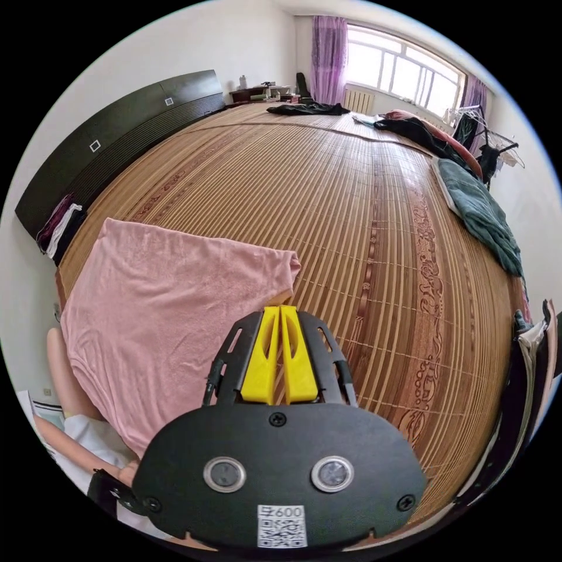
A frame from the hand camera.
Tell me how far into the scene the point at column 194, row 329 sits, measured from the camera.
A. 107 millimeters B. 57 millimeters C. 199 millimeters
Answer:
C.
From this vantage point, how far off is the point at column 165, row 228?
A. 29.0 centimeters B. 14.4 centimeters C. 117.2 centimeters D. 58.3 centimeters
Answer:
A.
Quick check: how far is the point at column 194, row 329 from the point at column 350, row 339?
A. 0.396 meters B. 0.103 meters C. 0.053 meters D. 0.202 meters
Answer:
D.
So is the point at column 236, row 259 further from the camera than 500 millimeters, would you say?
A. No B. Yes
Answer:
A.
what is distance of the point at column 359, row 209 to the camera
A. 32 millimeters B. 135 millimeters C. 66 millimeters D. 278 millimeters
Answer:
D.
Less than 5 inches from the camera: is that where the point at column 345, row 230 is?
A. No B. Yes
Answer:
A.
